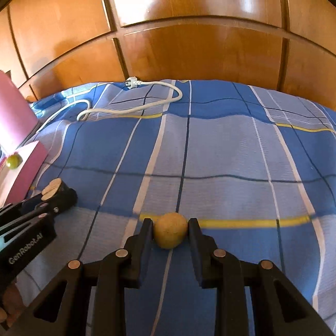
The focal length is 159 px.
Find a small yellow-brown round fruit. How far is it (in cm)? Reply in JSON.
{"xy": [171, 230], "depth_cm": 10.2}
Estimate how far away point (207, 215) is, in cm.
12.9
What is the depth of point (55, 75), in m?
0.31
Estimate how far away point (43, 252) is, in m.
0.12
